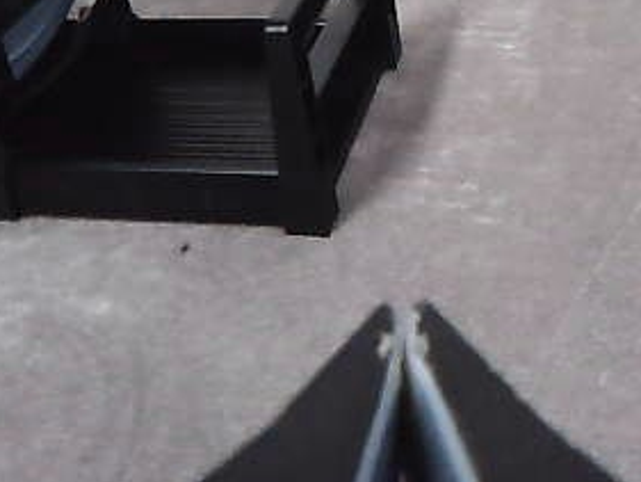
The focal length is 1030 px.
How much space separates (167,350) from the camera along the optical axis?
1.028ft

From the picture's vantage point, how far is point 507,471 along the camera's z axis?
0.089 metres

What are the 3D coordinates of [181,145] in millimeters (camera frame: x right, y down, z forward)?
(-51, -36, 385)

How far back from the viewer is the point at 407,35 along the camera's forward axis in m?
0.437

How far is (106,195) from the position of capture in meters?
0.363

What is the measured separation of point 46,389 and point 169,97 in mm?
145

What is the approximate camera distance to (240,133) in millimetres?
384

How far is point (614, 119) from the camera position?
1.190 ft

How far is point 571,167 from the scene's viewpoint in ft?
1.137

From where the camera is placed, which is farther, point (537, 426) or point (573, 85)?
point (573, 85)

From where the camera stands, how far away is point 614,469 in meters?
0.254

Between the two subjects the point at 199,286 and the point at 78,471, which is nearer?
the point at 78,471

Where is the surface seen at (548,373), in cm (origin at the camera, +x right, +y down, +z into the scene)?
(6.2, 3.6, 28.1)

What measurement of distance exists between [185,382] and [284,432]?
0.210 metres

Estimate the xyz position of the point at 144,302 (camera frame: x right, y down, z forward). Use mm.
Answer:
(-55, 19, 332)

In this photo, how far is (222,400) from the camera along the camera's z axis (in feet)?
0.966

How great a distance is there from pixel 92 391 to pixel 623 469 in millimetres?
149

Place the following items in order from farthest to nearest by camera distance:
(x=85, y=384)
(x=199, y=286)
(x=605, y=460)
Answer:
(x=199, y=286) > (x=85, y=384) > (x=605, y=460)

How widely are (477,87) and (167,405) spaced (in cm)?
17.7

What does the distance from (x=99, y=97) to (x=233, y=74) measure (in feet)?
0.179

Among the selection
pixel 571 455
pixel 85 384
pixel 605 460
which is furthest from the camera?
pixel 85 384

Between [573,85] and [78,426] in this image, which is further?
[573,85]

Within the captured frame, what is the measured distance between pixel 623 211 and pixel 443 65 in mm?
118
